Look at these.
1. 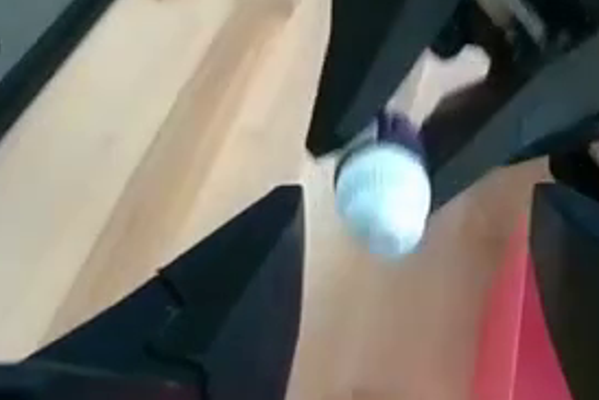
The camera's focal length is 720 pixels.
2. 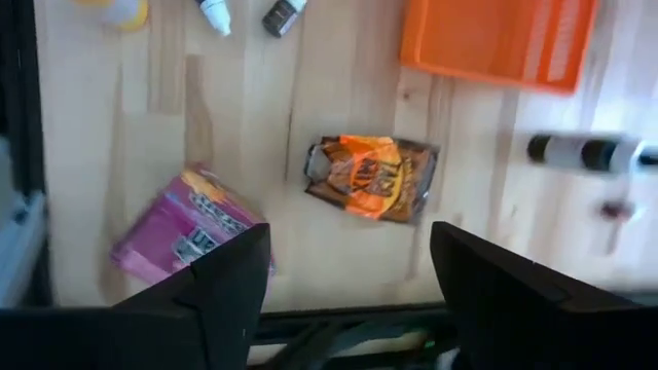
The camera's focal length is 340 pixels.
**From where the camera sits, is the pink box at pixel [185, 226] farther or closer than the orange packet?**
Closer.

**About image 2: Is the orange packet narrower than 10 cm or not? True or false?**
True.

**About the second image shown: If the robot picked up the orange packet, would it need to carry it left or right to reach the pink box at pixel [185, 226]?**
Left.

